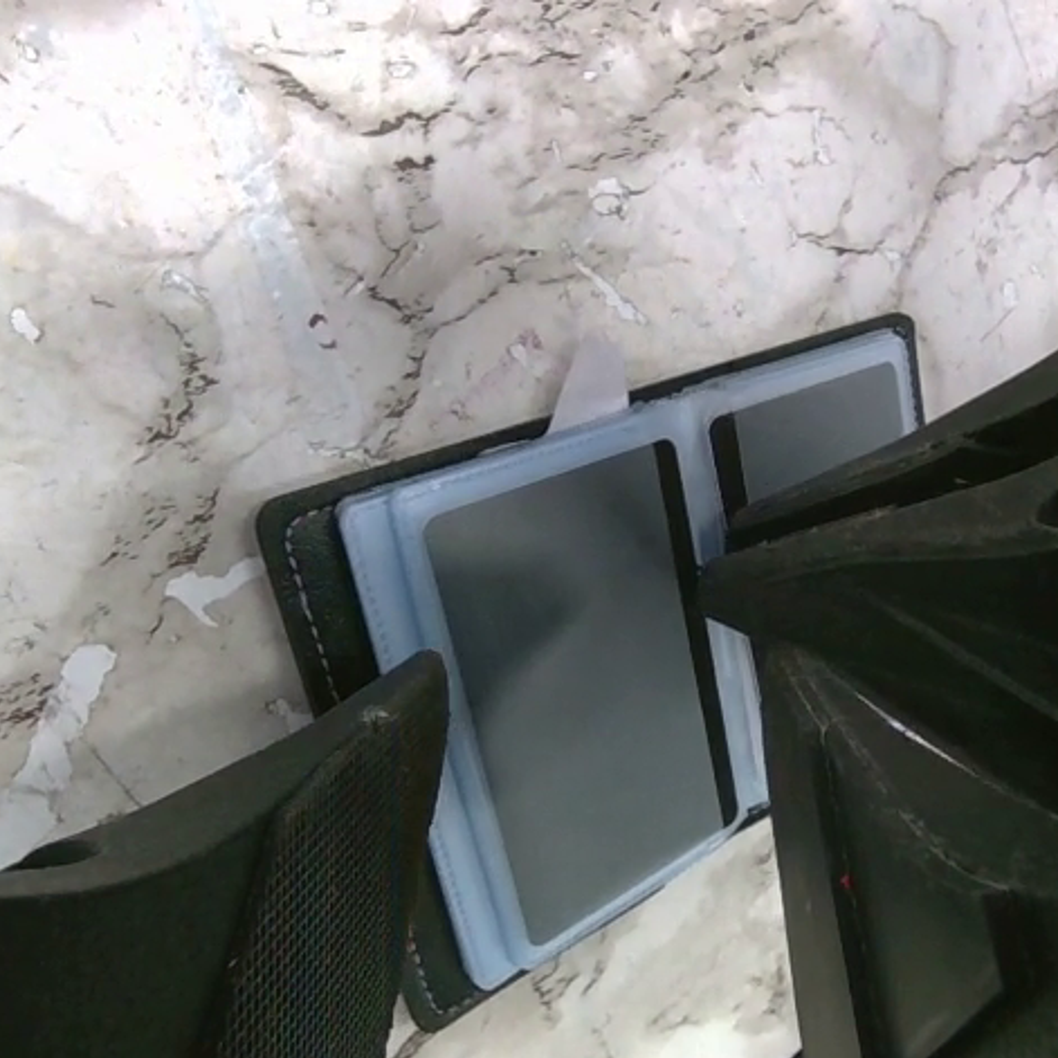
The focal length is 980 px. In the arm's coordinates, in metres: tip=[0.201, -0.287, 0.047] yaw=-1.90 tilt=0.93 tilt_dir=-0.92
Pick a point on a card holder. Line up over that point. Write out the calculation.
Card holder: pixel (506, 551)
Going straight down, the gripper lands at: (511, 637)
Offset right in the picture ~ 0.000 m
Offset up in the picture ~ 0.016 m
Picture right, in the arm's axes = (cos(yaw), sin(yaw)) = (cos(-1.90), sin(-1.90)) = (-0.323, -0.946)
Picture up, in the arm's axes = (-sin(yaw), cos(yaw)) = (0.946, -0.323)
Move = offset right * picture right + offset up * picture up = 0.000 * (-0.323, -0.946) + 0.016 * (0.946, -0.323) = (0.015, -0.005) m
Goal = tip + move = (0.201, -0.287) + (0.015, -0.005) = (0.216, -0.292) m
Length of the move = sqrt(0.015**2 + (-0.005)**2) = 0.016 m
Lined up to begin with (within 0.02 m)? 0.016 < 0.02, so yes
